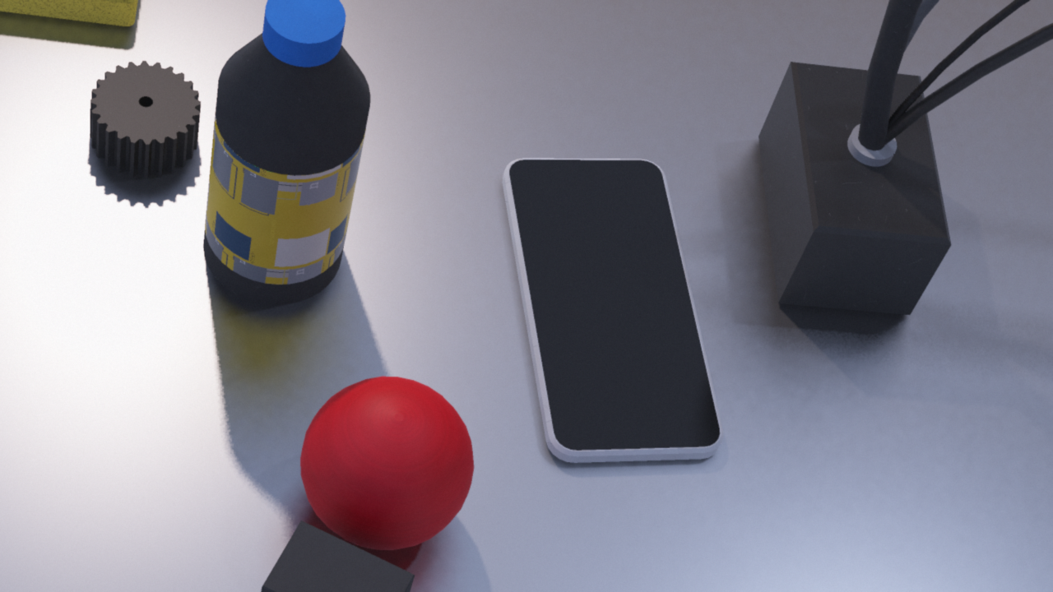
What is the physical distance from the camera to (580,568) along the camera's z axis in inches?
31.73

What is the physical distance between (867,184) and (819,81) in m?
0.059

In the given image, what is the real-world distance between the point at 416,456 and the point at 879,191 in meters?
0.254

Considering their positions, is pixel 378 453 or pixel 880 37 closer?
pixel 378 453

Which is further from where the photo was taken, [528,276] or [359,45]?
[359,45]

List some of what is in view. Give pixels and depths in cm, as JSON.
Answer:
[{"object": "bottle", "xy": [285, 155], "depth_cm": 77.3}, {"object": "gear", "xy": [144, 119], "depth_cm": 86.7}]

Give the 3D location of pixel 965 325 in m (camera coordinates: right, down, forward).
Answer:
(0.199, 0.013, 0.915)

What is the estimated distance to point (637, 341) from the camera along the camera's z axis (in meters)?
0.866

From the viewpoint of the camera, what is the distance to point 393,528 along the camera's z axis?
75.5cm

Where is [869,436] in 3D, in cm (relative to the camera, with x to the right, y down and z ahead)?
(14.8, 6.0, 87.0)

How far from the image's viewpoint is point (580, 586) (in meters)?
0.801

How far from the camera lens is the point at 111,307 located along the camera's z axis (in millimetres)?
837

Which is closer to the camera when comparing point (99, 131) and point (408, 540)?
point (408, 540)

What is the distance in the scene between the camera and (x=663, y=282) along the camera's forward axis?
0.887 m

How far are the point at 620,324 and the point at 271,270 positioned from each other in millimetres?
152

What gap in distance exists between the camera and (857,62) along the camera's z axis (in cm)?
100.0

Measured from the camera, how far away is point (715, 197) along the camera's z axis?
3.058 feet

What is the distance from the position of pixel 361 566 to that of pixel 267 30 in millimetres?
201
